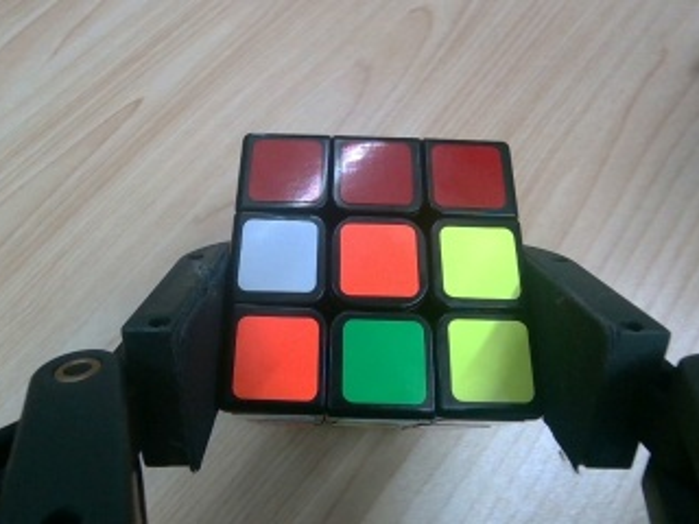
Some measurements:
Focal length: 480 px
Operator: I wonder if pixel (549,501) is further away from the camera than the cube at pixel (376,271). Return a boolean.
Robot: true
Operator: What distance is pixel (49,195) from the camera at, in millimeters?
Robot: Looks like 173mm.
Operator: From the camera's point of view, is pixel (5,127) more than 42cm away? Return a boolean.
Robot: false
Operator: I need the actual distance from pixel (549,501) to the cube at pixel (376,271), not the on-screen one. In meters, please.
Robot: Roughly 0.104m.
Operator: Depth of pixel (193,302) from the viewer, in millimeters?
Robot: Around 77mm.
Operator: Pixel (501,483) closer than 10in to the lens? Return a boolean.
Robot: true
